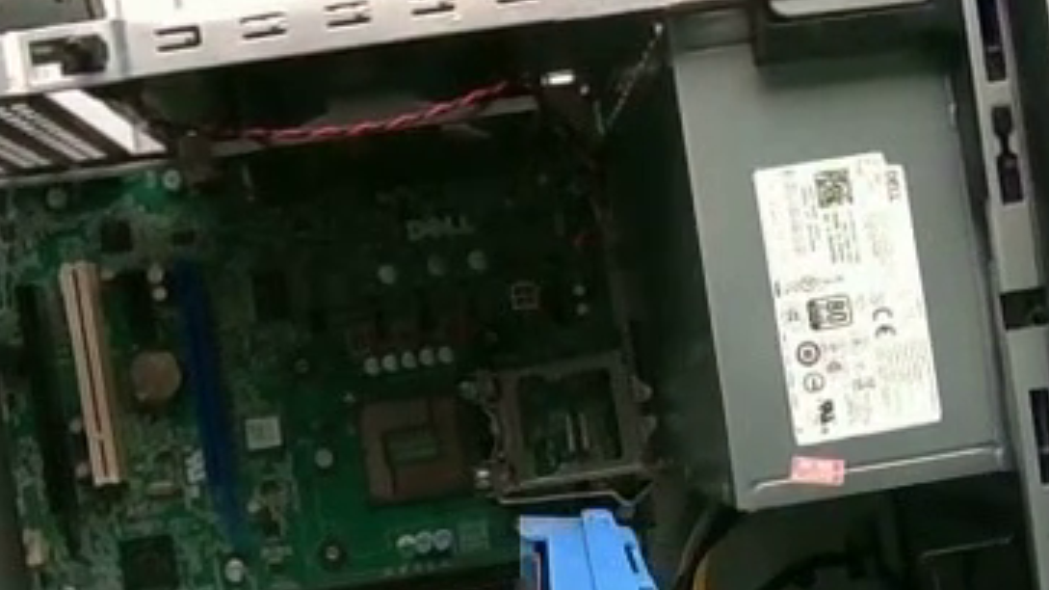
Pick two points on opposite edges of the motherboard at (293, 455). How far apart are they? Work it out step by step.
True size ≈ 24.7 cm
Edge pixels: (16, 492), (641, 409)
Apparent size = √((641 - 16)² + (492 - 409)²) = 630 px
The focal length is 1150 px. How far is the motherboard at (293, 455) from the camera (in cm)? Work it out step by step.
Depth = focal length · true size / apparent size = 1150 · 24.7 / 630 = 45.1 cm
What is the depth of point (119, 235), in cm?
44.5
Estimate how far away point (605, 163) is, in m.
0.456
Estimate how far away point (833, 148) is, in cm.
32.0
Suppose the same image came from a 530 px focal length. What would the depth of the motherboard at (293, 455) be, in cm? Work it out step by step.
Depth = focal length · true size / apparent size = 530 · 24.7 / 630 = 20.8 cm
